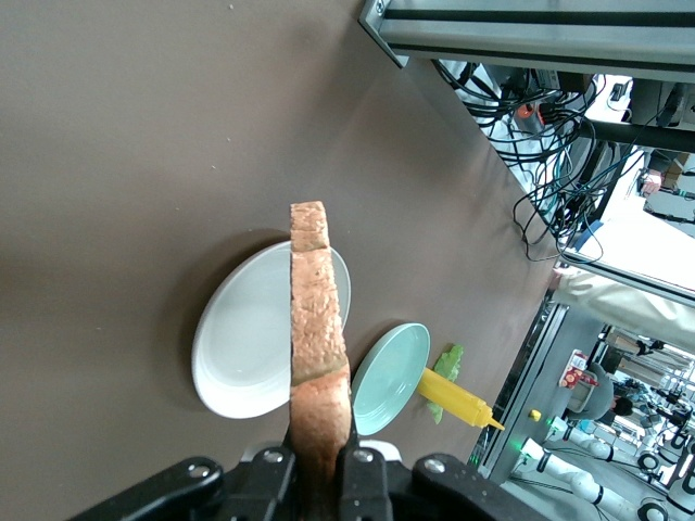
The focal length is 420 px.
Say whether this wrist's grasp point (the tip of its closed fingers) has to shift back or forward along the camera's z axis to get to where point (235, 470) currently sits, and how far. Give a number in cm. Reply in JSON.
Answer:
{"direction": "back", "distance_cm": 4.5}

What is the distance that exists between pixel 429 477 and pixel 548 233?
47.70 inches

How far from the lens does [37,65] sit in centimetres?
23.2

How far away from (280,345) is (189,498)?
14.54 inches

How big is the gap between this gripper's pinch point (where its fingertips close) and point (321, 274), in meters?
0.06

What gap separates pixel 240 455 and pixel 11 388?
0.27 metres

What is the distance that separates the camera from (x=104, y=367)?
326 millimetres

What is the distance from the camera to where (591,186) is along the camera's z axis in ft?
3.68

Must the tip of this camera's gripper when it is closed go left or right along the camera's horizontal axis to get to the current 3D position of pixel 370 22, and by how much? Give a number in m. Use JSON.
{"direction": "right", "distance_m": 0.029}

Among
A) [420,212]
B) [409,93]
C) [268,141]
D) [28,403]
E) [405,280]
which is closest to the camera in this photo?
[28,403]

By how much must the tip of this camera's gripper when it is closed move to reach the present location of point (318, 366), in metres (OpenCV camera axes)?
(0.001, -0.032, -0.040)

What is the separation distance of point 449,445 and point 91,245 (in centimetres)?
114.7

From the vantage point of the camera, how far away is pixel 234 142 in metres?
0.34

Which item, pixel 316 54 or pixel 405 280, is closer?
pixel 316 54

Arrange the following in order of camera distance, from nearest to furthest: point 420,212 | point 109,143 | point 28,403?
point 109,143
point 28,403
point 420,212

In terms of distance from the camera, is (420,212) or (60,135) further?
(420,212)

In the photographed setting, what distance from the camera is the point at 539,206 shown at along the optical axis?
1.01 meters

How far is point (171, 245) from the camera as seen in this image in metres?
0.33

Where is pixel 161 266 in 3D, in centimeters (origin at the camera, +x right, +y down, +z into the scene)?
(-15.0, 0.1, 33.2)

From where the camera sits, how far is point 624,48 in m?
0.28

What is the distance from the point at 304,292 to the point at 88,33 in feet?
0.73

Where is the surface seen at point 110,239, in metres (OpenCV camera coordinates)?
(-0.170, -0.018, 0.295)

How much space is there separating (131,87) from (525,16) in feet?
0.95

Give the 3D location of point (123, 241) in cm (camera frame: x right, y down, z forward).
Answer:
(-16.5, -1.7, 30.3)

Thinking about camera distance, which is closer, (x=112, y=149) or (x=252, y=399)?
(x=112, y=149)

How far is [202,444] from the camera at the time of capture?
438 mm

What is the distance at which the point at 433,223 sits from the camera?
0.65m
